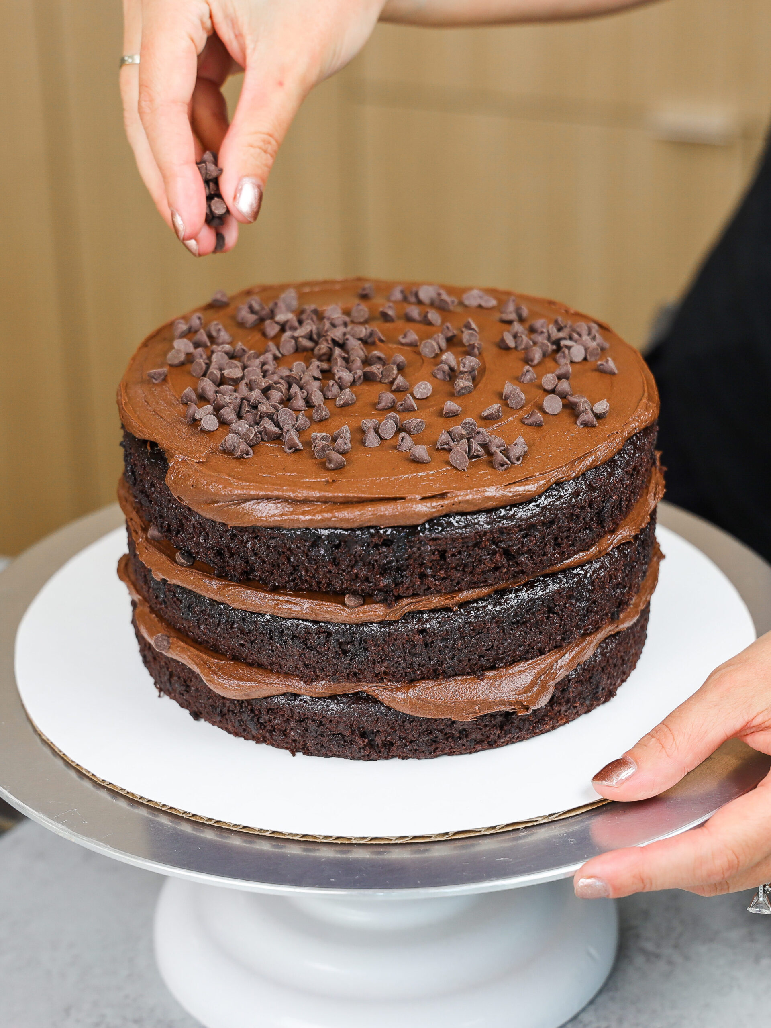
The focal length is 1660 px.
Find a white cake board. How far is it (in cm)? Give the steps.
Position in the image: (334, 790)
Opposite edges: (31, 718), (751, 641)
Size in pixels = √((751 − 31)² + (718 − 641)²) = 724 px
Physical size ≈ 24.7 cm
Distance from the camera = focal length × physical size / size in pixels = 1660 × 24.7 / 724 = 56.6 cm
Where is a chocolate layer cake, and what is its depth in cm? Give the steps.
Position in the image: (390, 514)
Opposite edges: (122, 502), (653, 527)
Size in pixels = √((653 − 122)² + (527 − 502)²) = 532 px
Physical size ≈ 18.0 cm
Distance from the camera = focal length × physical size / size in pixels = 1660 × 18.0 / 532 = 56.2 cm
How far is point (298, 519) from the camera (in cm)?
52.8
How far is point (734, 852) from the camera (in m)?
0.504
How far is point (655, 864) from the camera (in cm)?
49.6
